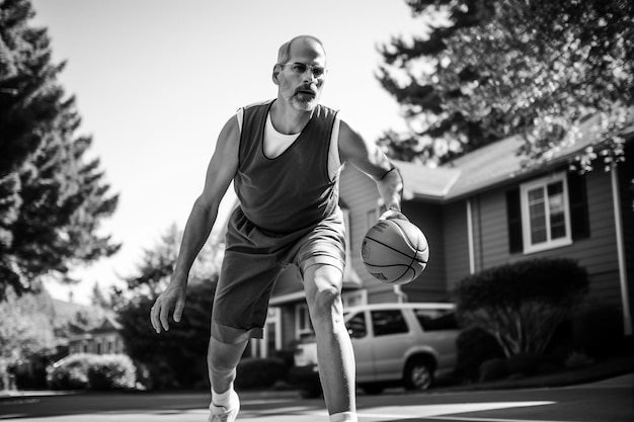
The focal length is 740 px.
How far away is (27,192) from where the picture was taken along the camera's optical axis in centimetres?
2708

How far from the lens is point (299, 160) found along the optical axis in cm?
395

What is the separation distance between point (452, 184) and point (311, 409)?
1381 cm

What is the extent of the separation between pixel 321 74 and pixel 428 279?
18.4 meters

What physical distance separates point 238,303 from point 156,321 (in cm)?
50

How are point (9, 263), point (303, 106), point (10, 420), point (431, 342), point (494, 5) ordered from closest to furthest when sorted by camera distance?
1. point (303, 106)
2. point (10, 420)
3. point (494, 5)
4. point (431, 342)
5. point (9, 263)

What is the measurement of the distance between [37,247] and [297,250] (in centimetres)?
2531

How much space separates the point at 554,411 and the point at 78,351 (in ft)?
195

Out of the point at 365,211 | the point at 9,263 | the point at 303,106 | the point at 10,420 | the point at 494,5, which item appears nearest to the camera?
the point at 303,106

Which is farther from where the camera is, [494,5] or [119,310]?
[119,310]

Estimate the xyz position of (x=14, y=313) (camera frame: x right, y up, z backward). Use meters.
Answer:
(-15.36, -5.20, -37.62)

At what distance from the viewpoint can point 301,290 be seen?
2333 cm

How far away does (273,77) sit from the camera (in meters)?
3.96

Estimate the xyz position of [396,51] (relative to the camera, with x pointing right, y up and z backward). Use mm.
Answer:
(4012, 8075, -37375)

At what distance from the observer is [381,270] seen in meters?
4.01

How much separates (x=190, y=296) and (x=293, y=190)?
23.5m

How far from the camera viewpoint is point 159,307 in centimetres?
376

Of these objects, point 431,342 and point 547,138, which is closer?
point 547,138

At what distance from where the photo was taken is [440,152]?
38.9 metres

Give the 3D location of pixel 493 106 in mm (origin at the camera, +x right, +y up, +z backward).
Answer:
(2966, 1751, -12430)

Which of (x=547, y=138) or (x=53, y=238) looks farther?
(x=53, y=238)

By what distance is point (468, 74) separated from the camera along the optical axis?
101ft

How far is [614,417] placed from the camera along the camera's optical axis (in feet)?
20.1
